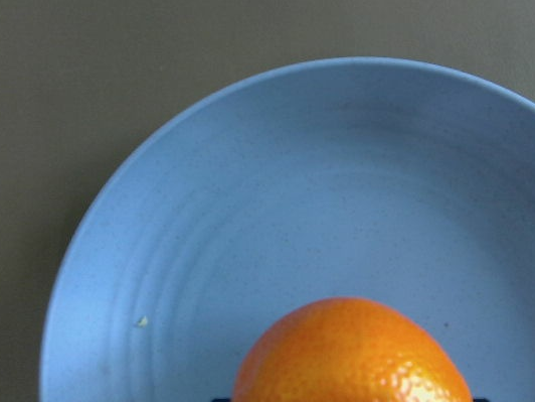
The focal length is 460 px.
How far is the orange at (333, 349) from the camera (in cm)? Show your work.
True size ≈ 5.3 cm
Endpoints: (251, 349), (441, 349)
Size in pixels = 441 - 251 = 190 px
Distance = focal length × true size / size in pixels = 460 × 5.3 / 190 = 12.8 cm
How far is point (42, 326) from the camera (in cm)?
20.2
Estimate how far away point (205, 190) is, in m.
0.18
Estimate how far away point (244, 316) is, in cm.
19.0
